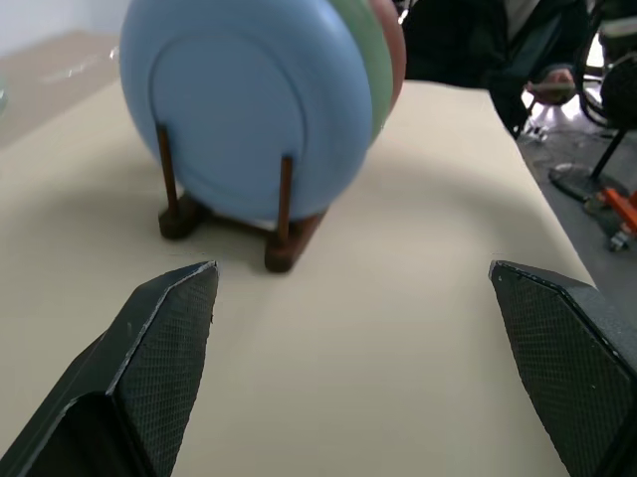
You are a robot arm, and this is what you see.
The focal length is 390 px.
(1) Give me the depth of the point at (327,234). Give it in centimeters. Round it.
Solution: approximately 35 cm
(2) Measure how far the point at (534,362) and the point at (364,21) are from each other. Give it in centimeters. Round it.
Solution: approximately 26 cm
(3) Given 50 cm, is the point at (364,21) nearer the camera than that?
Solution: yes
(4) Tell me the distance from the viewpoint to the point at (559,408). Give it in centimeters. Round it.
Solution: approximately 7 cm
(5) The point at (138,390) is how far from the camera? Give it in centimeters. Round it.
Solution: approximately 6 cm
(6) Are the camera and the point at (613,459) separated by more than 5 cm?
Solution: yes
